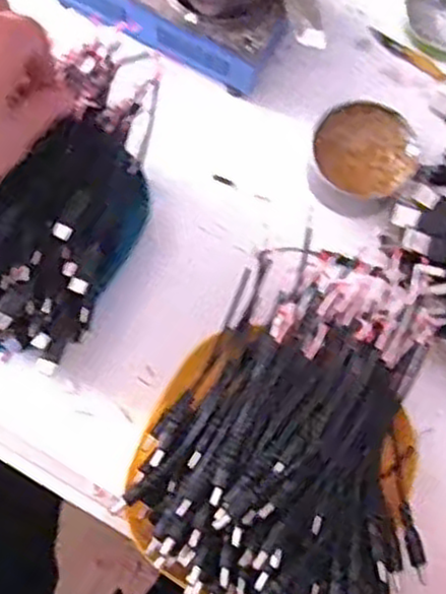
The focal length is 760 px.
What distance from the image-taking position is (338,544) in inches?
14.19

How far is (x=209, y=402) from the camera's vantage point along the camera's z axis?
39.2cm

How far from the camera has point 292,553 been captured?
1.147 ft

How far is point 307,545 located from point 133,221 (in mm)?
195

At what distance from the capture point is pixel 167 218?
1.495ft

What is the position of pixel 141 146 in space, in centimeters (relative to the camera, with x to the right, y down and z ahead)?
(-4.6, -8.5, 43.4)

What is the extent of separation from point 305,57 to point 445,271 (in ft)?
0.57

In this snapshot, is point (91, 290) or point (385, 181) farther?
point (385, 181)

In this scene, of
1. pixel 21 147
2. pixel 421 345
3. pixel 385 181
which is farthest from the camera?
pixel 385 181

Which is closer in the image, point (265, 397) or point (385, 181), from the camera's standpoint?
point (265, 397)

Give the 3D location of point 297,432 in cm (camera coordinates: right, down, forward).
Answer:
(3.6, 6.5, 36.6)

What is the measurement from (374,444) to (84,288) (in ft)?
0.55

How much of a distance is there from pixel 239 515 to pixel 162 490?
52 mm

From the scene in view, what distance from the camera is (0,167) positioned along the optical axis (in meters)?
0.35

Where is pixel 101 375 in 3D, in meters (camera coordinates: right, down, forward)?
(-0.070, 0.045, 0.435)

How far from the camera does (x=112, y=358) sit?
0.44 metres

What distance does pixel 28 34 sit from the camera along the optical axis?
1.172ft

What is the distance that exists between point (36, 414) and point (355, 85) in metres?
0.29

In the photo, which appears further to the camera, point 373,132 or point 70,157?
point 373,132

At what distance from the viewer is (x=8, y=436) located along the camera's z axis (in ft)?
1.40

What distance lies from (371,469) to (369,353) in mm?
57

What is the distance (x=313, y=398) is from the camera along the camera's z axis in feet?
1.23

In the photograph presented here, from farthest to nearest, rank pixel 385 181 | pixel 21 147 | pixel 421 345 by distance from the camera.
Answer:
1. pixel 385 181
2. pixel 421 345
3. pixel 21 147
